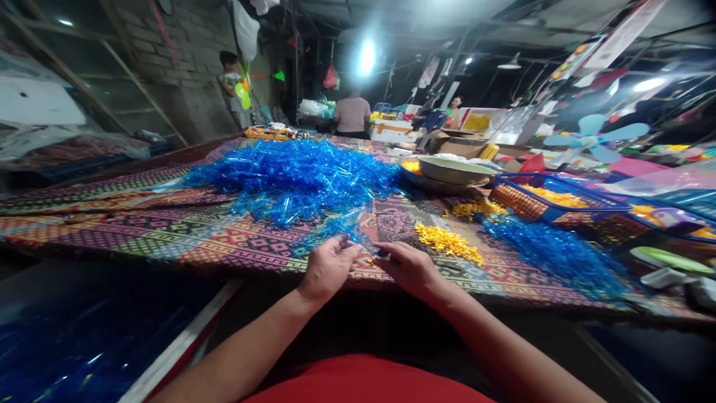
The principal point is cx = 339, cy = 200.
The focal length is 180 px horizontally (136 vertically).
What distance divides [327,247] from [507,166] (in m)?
1.125

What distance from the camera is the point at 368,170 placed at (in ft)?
2.242

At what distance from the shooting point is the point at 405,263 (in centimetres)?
25.9

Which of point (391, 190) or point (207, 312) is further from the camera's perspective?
point (391, 190)

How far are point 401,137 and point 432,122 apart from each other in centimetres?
144.5

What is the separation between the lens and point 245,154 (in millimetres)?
578

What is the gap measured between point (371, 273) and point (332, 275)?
0.462 ft

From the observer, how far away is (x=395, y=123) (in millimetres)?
2331

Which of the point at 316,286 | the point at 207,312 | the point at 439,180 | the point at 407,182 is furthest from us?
the point at 407,182

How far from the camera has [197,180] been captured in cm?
53.8

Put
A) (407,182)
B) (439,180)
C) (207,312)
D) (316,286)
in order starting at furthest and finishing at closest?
1. (407,182)
2. (439,180)
3. (207,312)
4. (316,286)

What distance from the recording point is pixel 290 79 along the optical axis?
5.233m

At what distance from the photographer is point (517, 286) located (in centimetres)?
35.9

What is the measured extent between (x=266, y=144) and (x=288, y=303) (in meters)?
0.598

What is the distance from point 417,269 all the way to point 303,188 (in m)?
0.429

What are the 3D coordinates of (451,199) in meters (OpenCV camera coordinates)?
(0.424, -0.005, 0.669)

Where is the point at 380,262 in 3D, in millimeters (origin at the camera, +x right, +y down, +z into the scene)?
(68, 134, 291)

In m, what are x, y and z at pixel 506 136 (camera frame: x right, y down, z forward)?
(1.140, -0.583, 1.203)

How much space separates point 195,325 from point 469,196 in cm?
95.2

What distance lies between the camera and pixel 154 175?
58.0cm

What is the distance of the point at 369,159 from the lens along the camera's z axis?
737 millimetres

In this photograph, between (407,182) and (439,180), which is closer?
(439,180)

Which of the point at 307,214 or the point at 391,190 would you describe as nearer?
the point at 307,214
